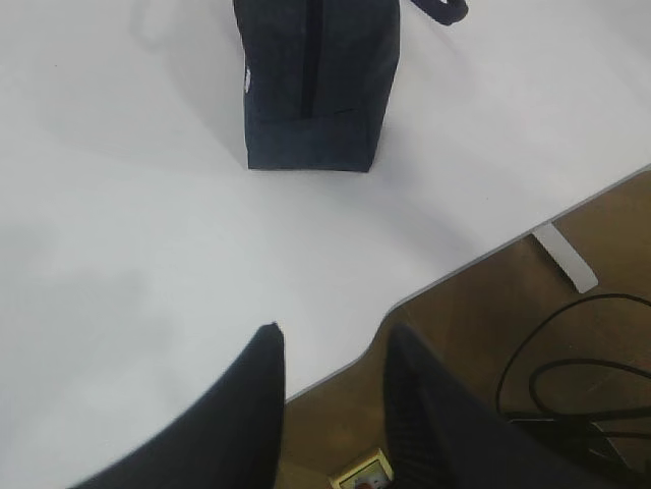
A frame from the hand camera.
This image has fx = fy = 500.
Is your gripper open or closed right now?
My gripper is open, with a gap between its two dark fingers.
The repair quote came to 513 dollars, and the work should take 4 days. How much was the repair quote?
The repair quote was 513 dollars.
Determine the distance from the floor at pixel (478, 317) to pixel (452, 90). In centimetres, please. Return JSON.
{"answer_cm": 72.4}
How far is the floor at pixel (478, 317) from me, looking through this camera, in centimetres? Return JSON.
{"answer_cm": 110.3}
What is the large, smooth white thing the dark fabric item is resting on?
A white table top.
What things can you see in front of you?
I can see a dark fabric item on a white table, with black cables and a brown floor beyond the table's edge.
